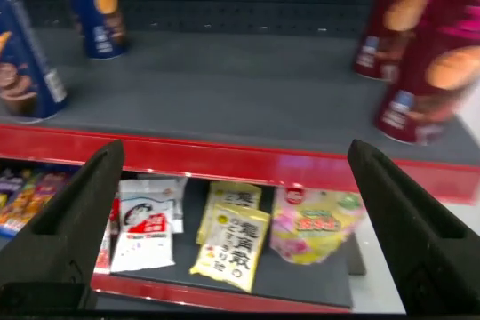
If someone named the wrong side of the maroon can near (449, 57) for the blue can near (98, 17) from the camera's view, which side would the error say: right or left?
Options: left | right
right

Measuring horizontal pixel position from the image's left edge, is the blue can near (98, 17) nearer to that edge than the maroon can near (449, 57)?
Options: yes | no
yes

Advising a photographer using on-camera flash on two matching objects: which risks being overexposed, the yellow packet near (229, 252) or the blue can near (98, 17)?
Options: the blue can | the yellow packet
the blue can

